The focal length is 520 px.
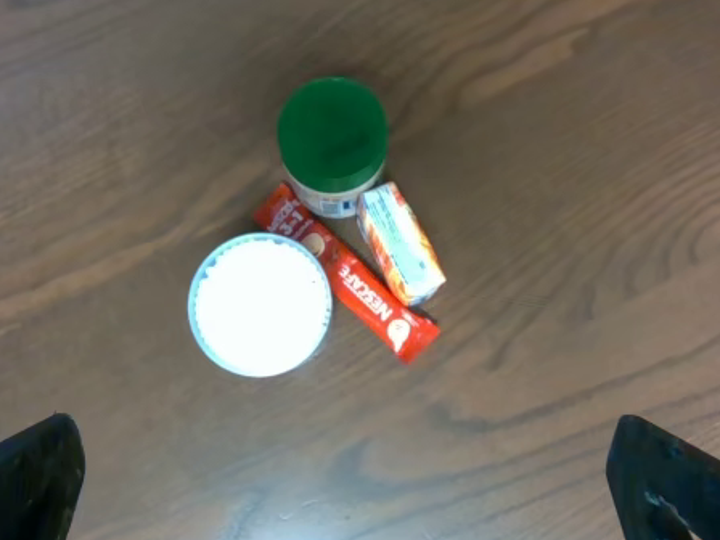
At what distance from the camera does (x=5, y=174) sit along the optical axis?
15.29 inches

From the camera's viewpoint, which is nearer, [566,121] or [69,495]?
[69,495]

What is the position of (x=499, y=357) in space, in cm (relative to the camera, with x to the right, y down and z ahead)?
(9.6, 6.0, 36.3)

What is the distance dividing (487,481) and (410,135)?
9.84 inches

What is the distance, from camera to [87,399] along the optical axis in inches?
14.05

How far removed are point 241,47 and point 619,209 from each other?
31.1 centimetres

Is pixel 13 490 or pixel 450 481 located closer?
pixel 13 490

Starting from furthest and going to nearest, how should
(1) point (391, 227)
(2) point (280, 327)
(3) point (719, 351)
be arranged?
(3) point (719, 351)
(1) point (391, 227)
(2) point (280, 327)

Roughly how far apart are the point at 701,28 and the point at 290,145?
13.50 inches

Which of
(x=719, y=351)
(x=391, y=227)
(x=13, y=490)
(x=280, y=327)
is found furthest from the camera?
(x=719, y=351)

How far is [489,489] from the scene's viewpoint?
1.137 ft

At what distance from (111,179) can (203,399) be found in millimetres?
180

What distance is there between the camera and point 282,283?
0.29 m

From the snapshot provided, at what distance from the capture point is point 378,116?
307 mm

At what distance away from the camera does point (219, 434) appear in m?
0.35

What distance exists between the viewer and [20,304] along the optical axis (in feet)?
1.21

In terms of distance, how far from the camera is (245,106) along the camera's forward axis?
398mm

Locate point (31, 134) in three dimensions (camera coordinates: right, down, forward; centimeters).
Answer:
(-25.6, -10.6, 39.4)

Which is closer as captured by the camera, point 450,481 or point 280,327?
point 280,327

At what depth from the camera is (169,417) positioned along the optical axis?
1.164 feet

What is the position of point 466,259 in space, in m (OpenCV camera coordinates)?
(0.076, -0.007, 0.376)

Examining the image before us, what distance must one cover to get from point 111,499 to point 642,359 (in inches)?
14.74

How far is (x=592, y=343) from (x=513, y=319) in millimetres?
56
